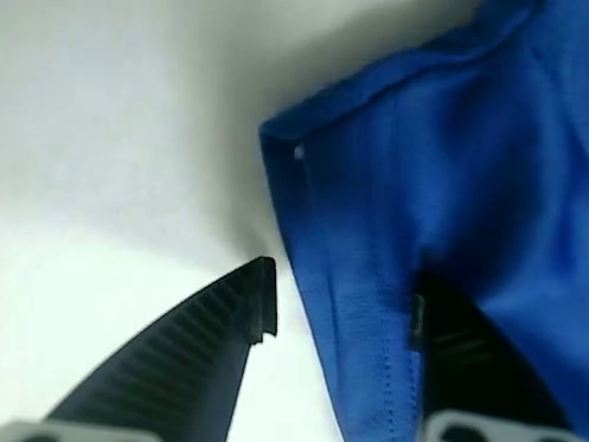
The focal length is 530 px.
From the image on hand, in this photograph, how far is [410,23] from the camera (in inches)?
4.15

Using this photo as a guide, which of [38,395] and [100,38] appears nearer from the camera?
[100,38]

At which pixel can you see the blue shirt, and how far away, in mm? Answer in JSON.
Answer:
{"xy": [531, 153], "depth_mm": 115}

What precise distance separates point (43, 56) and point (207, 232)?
0.171 ft

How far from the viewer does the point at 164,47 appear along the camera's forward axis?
110 millimetres

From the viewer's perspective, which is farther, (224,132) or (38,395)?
(38,395)

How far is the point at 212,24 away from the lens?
0.107 metres

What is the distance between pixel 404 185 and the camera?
0.116m

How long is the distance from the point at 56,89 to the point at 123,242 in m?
0.039

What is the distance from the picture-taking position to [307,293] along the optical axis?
0.129 metres

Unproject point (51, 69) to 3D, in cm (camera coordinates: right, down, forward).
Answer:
(-5.1, -3.2, 11.3)

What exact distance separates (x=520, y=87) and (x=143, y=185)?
8.6 cm

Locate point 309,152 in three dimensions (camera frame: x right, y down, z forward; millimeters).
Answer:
(3, -15, 115)

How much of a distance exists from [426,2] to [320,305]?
0.234ft

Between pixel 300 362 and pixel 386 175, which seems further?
pixel 300 362

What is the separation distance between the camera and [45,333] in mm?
149

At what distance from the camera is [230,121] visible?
0.117 m

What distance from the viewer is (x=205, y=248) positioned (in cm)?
13.2
